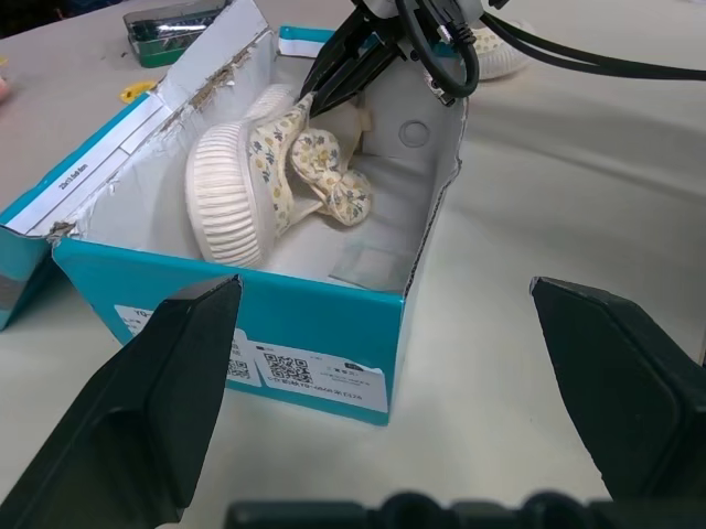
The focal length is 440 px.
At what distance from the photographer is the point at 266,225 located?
0.219 metres

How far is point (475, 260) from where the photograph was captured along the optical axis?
0.834ft

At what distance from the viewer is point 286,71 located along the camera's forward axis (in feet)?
0.961

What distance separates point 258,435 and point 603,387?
151 millimetres

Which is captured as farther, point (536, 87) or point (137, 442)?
point (536, 87)

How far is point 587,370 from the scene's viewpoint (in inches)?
3.11

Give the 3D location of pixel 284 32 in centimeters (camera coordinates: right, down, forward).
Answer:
(-4.6, -15.9, 29.0)

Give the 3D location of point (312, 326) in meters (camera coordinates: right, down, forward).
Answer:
(-0.013, 0.020, 0.145)

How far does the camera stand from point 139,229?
0.198 meters

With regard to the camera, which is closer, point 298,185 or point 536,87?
point 298,185

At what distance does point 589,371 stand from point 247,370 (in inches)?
5.41

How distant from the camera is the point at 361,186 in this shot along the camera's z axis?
272 mm

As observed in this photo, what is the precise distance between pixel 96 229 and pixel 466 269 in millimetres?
186

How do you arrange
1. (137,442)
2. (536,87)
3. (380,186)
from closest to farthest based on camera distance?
(137,442)
(380,186)
(536,87)

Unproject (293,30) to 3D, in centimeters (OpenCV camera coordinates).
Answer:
(-3.9, -15.9, 28.9)

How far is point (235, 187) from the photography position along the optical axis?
0.670ft

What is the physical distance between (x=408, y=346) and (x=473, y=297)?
0.162 feet

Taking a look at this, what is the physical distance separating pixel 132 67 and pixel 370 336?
1.416ft

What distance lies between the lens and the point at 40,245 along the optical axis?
0.568ft

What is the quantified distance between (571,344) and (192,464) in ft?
0.240

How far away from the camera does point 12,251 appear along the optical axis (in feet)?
0.562

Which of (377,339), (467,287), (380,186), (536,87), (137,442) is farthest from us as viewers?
(536,87)
